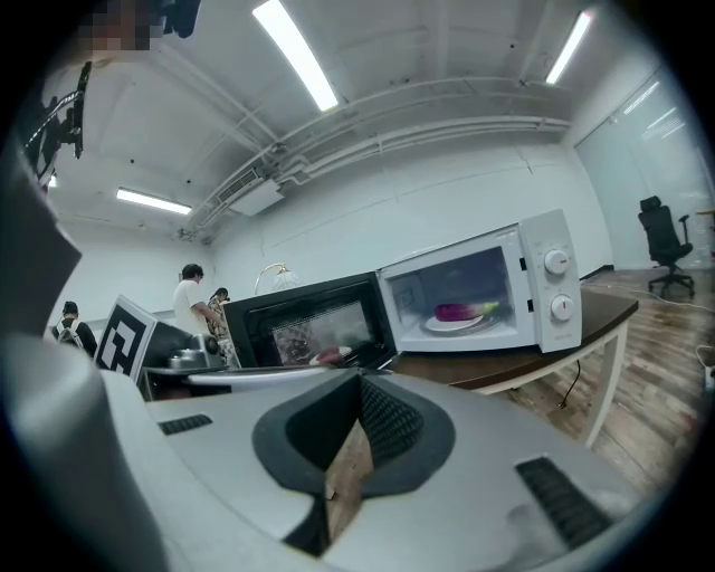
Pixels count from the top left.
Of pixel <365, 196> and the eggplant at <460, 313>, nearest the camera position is the eggplant at <460, 313>.
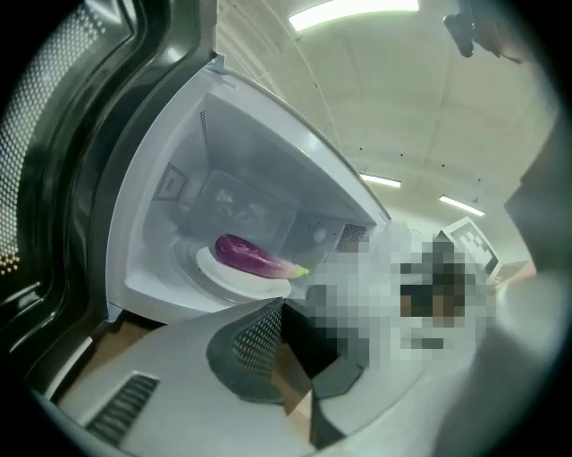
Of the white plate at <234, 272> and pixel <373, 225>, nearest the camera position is the white plate at <234, 272>.
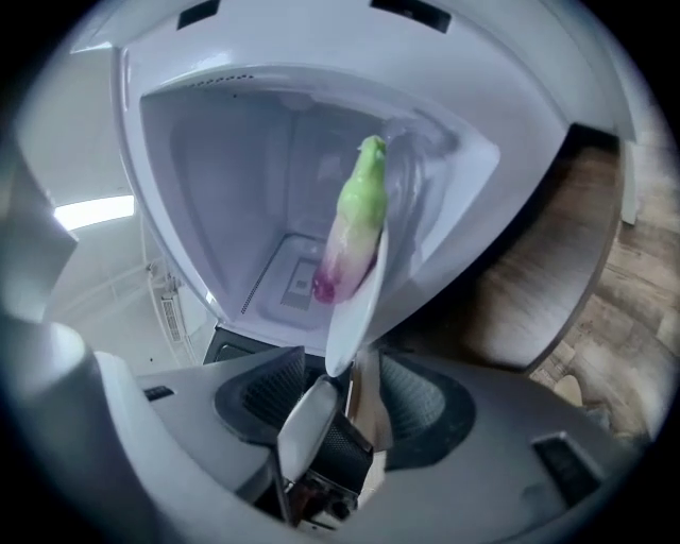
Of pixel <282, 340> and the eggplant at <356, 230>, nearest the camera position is the eggplant at <356, 230>.
